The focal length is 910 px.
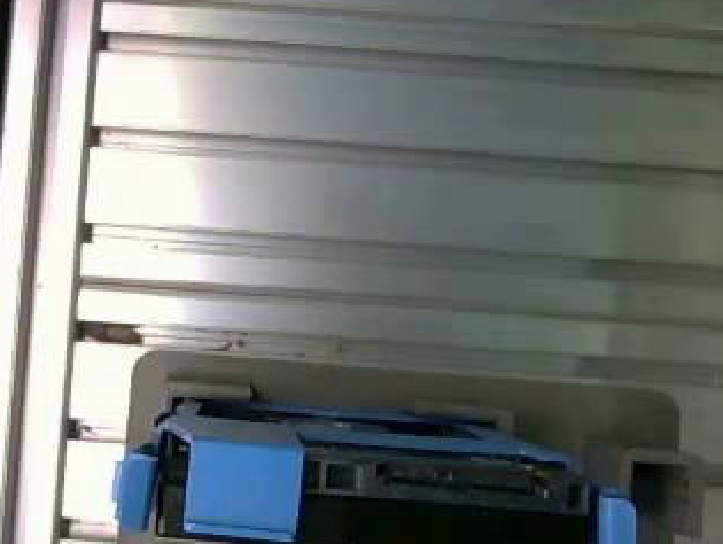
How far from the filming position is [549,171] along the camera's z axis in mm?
384

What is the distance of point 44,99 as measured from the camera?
36.2cm

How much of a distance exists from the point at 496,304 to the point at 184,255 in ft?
0.419

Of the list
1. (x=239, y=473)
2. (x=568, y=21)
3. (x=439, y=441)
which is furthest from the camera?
(x=568, y=21)

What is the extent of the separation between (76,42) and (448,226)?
0.169m

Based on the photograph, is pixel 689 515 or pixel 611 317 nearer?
pixel 689 515

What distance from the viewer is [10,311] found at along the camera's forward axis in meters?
0.351

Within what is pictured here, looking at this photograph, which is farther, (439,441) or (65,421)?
(65,421)

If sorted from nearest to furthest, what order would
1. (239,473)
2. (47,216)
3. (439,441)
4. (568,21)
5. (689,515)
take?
(239,473) → (439,441) → (689,515) → (47,216) → (568,21)

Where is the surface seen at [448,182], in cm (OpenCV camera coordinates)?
(3.4, -3.6, 37.8)

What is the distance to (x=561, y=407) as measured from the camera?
0.374 metres

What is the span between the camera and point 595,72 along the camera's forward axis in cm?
38.8

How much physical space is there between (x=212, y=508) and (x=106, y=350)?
170mm

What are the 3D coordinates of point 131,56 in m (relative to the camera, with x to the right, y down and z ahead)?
(-0.094, -0.089, 0.364)

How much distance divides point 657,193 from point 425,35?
0.114 m

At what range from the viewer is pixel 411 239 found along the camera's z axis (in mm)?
375

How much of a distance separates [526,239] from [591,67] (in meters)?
0.076

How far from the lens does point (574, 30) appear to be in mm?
388

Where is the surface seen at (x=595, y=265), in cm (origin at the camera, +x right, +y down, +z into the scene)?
(9.3, -0.3, 38.4)

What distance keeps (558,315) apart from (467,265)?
4.2 cm

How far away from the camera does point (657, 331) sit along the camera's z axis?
1.266 ft

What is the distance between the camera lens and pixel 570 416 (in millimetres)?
375

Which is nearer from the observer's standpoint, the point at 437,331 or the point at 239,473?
the point at 239,473
